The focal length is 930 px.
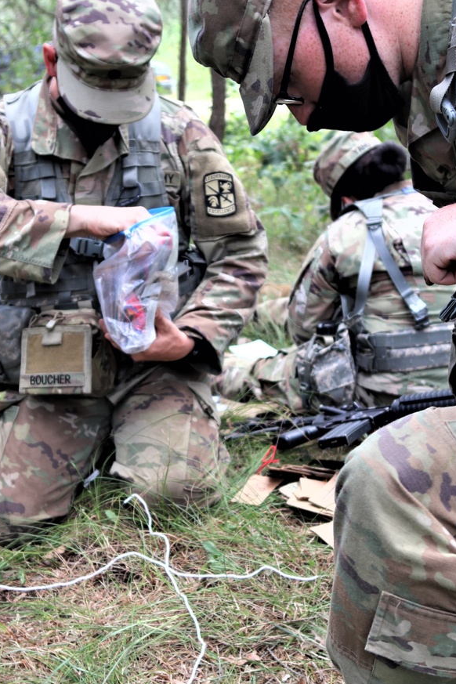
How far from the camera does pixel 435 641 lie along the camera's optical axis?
1.60 metres

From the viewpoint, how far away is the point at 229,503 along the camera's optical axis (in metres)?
3.26

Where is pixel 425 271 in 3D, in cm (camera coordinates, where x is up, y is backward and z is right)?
(14, -186, 39)

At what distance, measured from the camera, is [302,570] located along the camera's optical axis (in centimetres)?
280

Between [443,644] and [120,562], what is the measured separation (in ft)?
4.98

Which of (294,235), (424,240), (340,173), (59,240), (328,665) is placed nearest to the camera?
(424,240)

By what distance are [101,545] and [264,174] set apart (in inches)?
216

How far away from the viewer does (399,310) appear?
150 inches

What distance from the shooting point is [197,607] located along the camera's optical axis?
2.62 metres

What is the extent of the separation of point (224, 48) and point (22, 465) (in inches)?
71.7

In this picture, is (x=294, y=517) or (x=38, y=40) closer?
(x=294, y=517)

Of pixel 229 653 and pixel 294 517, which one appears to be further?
pixel 294 517

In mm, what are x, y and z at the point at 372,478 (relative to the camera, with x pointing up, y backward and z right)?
(-241, -1642, 255)

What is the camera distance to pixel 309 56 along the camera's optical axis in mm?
1905

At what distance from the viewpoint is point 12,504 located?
3.16 meters

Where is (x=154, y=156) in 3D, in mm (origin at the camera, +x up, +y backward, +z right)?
(676, -3427, -269)

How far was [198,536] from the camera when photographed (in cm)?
302

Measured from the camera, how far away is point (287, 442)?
3.50 m

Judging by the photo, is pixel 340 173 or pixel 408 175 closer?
pixel 340 173

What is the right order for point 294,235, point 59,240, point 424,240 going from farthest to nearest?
point 294,235 > point 59,240 > point 424,240

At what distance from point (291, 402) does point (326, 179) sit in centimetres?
100

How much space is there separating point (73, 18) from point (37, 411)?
137cm

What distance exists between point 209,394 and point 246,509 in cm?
59
